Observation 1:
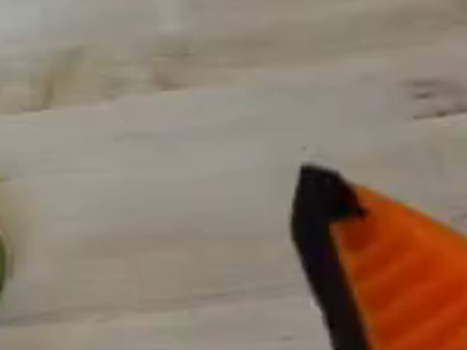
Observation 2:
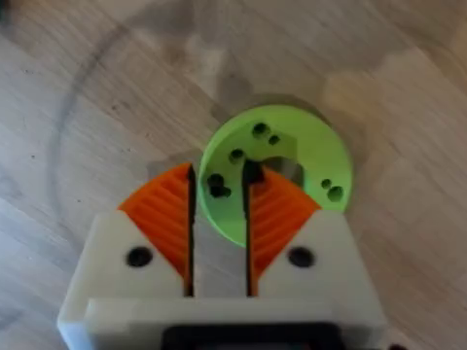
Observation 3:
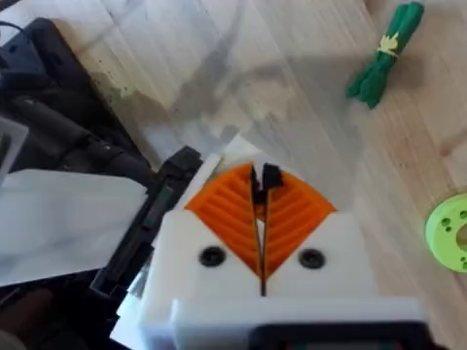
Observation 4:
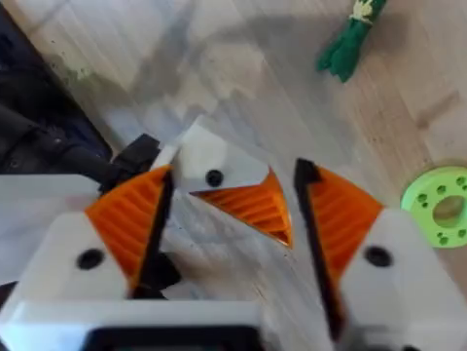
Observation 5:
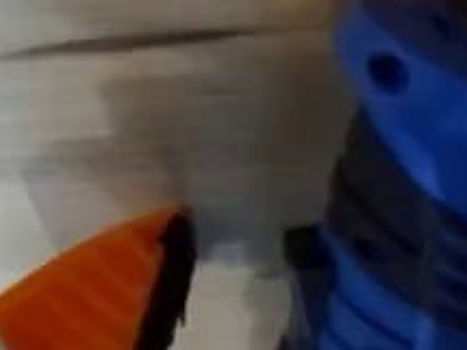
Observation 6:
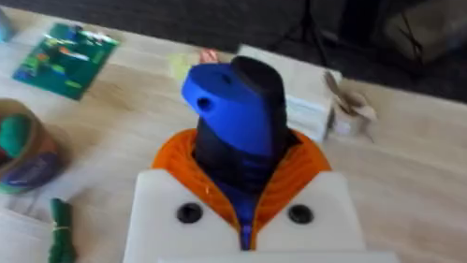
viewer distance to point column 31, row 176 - 55 centimeters
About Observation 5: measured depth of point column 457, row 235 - 17 centimeters
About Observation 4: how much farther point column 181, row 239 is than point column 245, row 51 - 7 centimeters
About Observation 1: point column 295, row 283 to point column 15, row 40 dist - 25 centimeters
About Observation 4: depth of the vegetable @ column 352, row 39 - 33 centimeters
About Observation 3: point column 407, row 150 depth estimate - 38 centimeters
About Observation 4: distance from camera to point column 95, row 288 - 11 centimeters
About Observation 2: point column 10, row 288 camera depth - 25 centimeters
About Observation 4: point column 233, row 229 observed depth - 42 centimeters
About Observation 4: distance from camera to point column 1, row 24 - 36 centimeters
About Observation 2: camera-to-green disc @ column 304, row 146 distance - 21 centimeters
